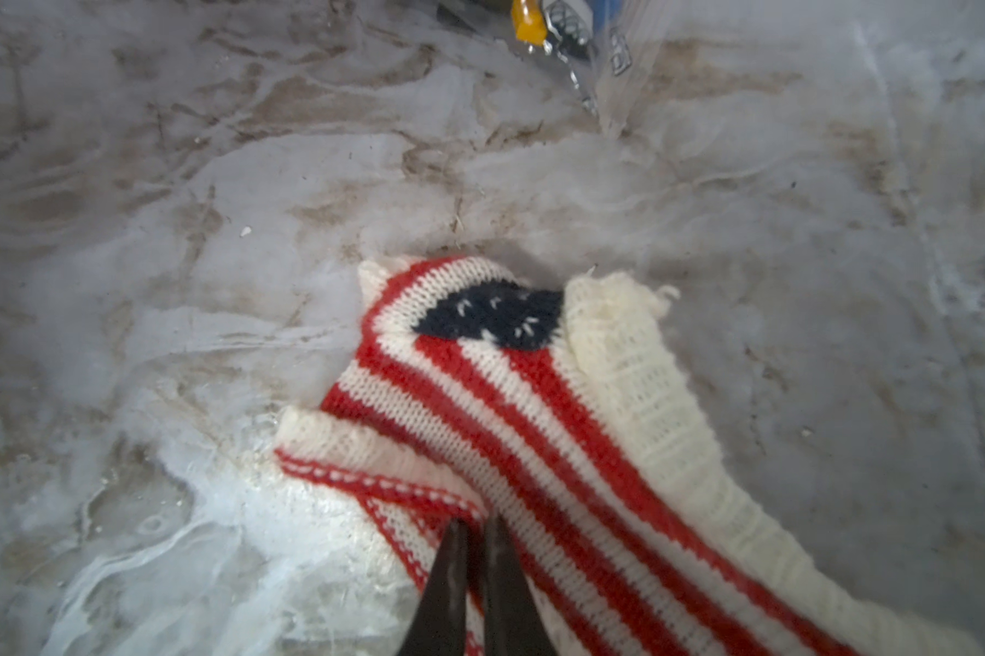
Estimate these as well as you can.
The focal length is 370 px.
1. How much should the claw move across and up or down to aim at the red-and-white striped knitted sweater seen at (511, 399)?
That's 0.4 inches to the right and 1.3 inches up.
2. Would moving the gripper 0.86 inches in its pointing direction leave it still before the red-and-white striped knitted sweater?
No
